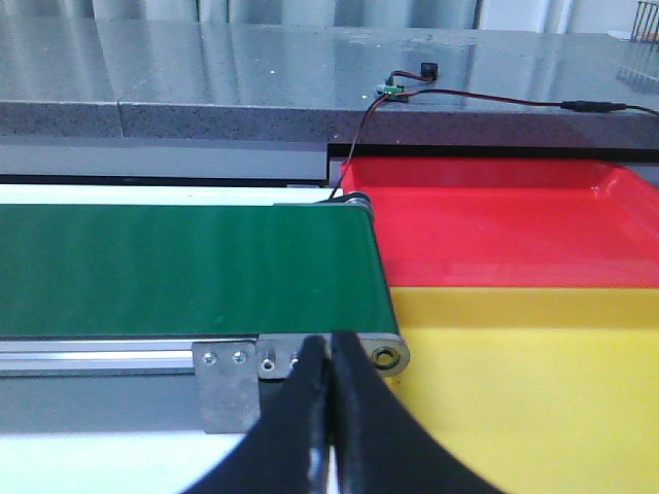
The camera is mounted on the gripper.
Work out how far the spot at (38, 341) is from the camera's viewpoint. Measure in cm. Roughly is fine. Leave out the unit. 26
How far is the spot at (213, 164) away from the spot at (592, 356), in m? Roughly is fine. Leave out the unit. 0.42
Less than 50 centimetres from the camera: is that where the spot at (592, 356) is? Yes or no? yes
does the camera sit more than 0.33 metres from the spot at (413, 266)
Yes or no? yes
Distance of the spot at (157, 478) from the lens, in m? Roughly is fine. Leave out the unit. 0.27
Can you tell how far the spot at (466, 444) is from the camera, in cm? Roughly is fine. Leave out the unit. 29
